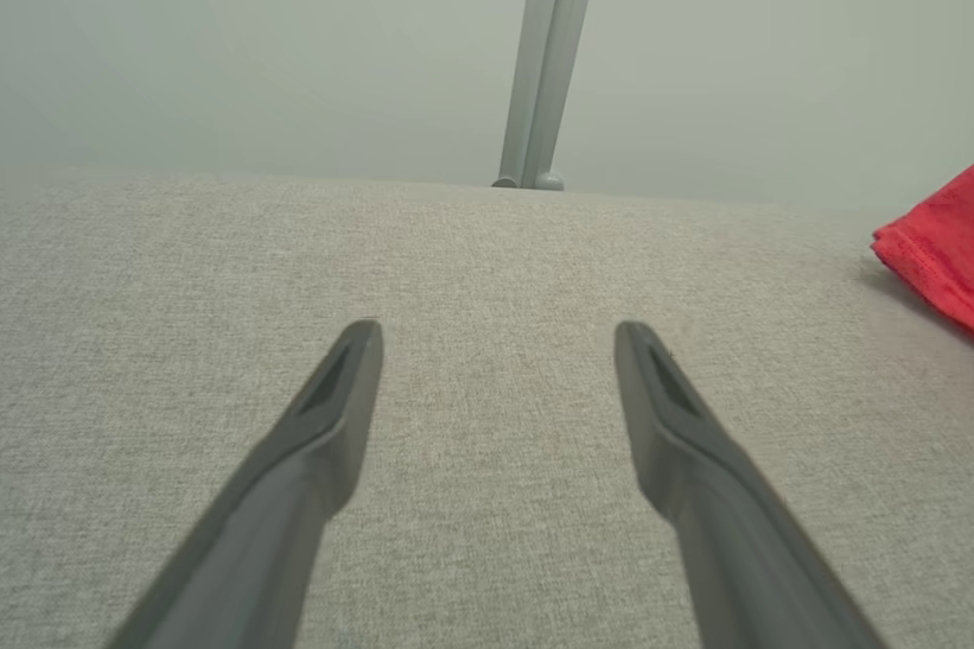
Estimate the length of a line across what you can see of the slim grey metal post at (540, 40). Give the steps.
Real size ≈ 6.9 cm
Endpoints: (520, 37), (577, 47)
Size in the image = √((577 − 520)² + (47 − 37)²) = 58 px
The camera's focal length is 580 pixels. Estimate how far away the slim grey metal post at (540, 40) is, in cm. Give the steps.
Distance from the camera = focal length × real size ÷ size in the image = 580 × 6.9 ÷ 58 = 69.0 cm
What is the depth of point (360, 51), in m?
0.625
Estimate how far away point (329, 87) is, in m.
0.639
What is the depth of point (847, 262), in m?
0.371
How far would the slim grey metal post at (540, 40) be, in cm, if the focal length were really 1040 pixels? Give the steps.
Distance from the camera = focal length × real size ÷ size in the image = 1040 × 6.9 ÷ 58 = 123.7 cm
